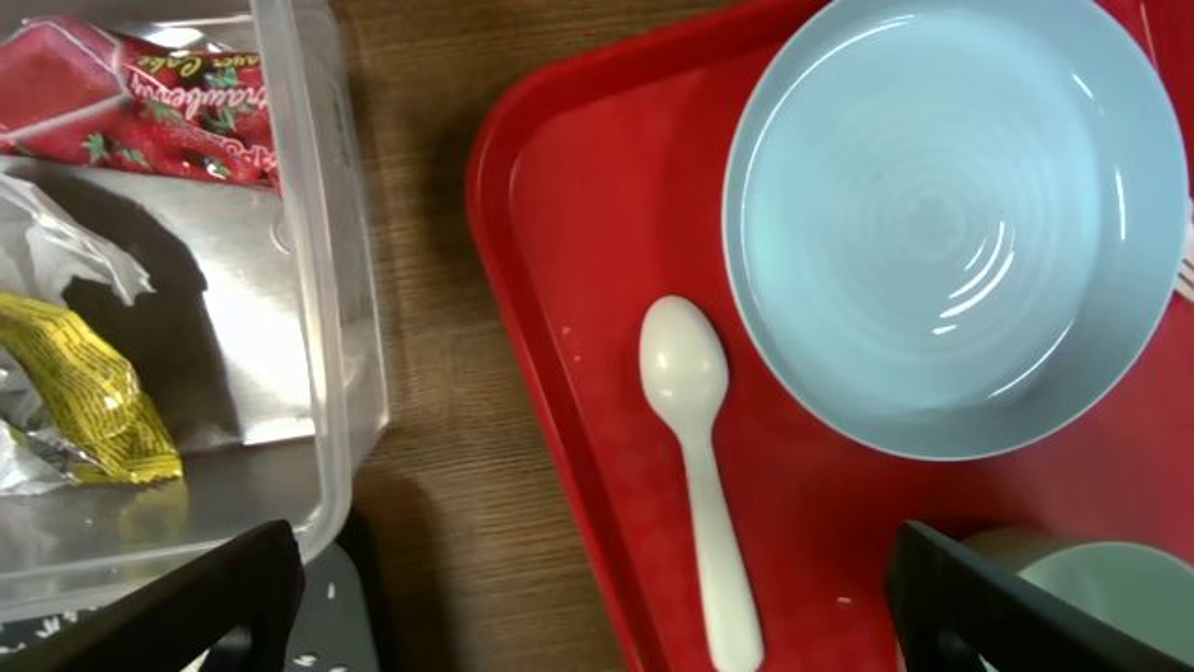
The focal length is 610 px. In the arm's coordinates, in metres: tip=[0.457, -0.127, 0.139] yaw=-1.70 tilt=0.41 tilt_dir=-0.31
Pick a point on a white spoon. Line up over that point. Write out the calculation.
White spoon: pixel (691, 430)
Spot straight below the gripper: (567, 406)
Error right in the image: about 0.049 m
Error up in the image: about -0.010 m
Image right, in the arm's axes = (cos(yaw), sin(yaw)) = (cos(-1.70), sin(-1.70)) = (-0.129, -0.992)
Image up, in the arm's axes = (-sin(yaw), cos(yaw)) = (0.992, -0.129)
Move = error right * image right + error up * image up = 0.049 * (-0.129, -0.992) + (-0.010) * (0.992, -0.129) = (-0.016, -0.047) m
Goal = tip + move = (0.457, -0.127) + (-0.016, -0.047) = (0.441, -0.174) m
Distance to move = sqrt((-0.016)^2 + (-0.047)^2) = 0.050 m
Lined up to begin with (within 0.02 m)? 0.050 >= 0.02, so no
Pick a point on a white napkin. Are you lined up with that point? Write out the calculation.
White napkin: pixel (47, 245)
Spot straight below the gripper: (567, 406)
Error right in the image: about -0.168 m
Error up in the image: about 0.057 m
Image right, in the arm's axes = (cos(yaw), sin(yaw)) = (cos(-1.70), sin(-1.70)) = (-0.129, -0.992)
Image up, in the arm's axes = (-sin(yaw), cos(yaw)) = (0.992, -0.129)
Move = error right * image right + error up * image up = -0.168 * (-0.129, -0.992) + 0.057 * (0.992, -0.129) = (0.078, 0.159) m
Goal = tip + move = (0.457, -0.127) + (0.078, 0.159) = (0.535, 0.032) m
Distance to move = sqrt(0.078^2 + 0.159^2) = 0.177 m
Lined up (within 0.02 m)? 0.177 >= 0.02, so no
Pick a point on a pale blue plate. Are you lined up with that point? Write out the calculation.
Pale blue plate: pixel (952, 224)
Spot straight below the gripper: (567, 406)
Error right in the image: about 0.157 m
Error up in the image: about 0.073 m
Image right, in the arm's axes = (cos(yaw), sin(yaw)) = (cos(-1.70), sin(-1.70)) = (-0.129, -0.992)
Image up, in the arm's axes = (-sin(yaw), cos(yaw)) = (0.992, -0.129)
Move = error right * image right + error up * image up = 0.157 * (-0.129, -0.992) + 0.073 * (0.992, -0.129) = (0.052, -0.165) m
Goal = tip + move = (0.457, -0.127) + (0.052, -0.165) = (0.509, -0.292) m
Distance to move = sqrt(0.052^2 + (-0.165)^2) = 0.173 m
Lined up (within 0.02 m)? 0.173 >= 0.02, so no
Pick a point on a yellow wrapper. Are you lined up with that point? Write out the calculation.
Yellow wrapper: pixel (84, 394)
Spot straight below the gripper: (567, 406)
Error right in the image: about -0.157 m
Error up in the image: about 0.009 m
Image right, in the arm's axes = (cos(yaw), sin(yaw)) = (cos(-1.70), sin(-1.70)) = (-0.129, -0.992)
Image up, in the arm's axes = (-sin(yaw), cos(yaw)) = (0.992, -0.129)
Move = error right * image right + error up * image up = -0.157 * (-0.129, -0.992) + 0.009 * (0.992, -0.129) = (0.029, 0.155) m
Goal = tip + move = (0.457, -0.127) + (0.029, 0.155) = (0.486, 0.028) m
Distance to move = sqrt(0.029^2 + 0.155^2) = 0.158 m
Lined up (within 0.02 m)? 0.158 >= 0.02, so no
